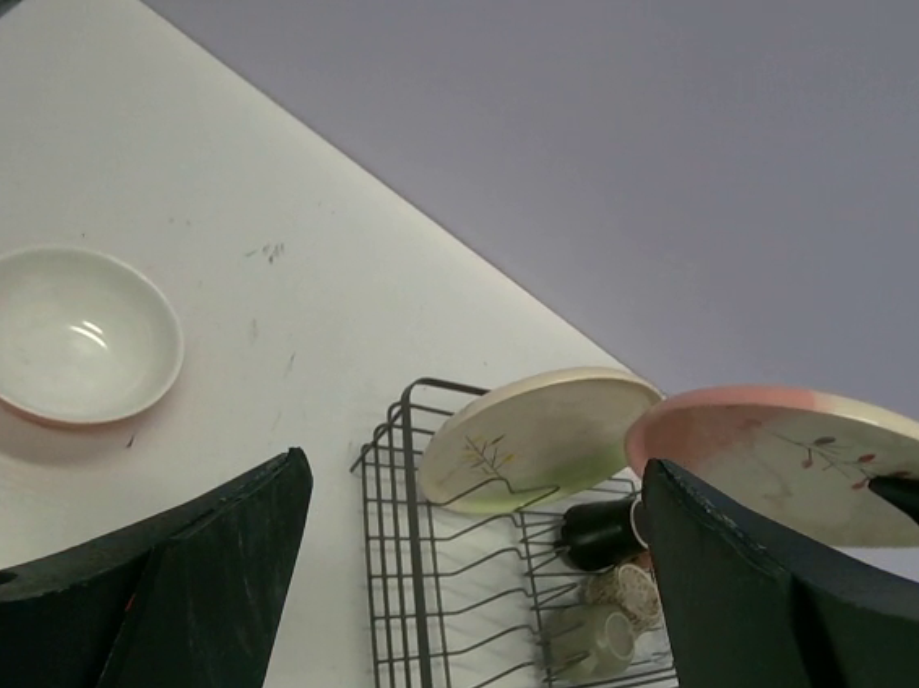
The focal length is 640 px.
Question: Along the gripper's pointing direction, would the small white bowl at (81, 333) lie beyond a 40 cm advance?
Answer: no

Question: Is the gripper to the left of the small white bowl at (81, 333) in the image?
Answer: no

Question: Where's the plate at (796, 453) relative to the claw, left or right?
Answer: right

Question: Forward distance along the approach axis, fingertips to the plate at (796, 453)?
Answer: 12.4 cm

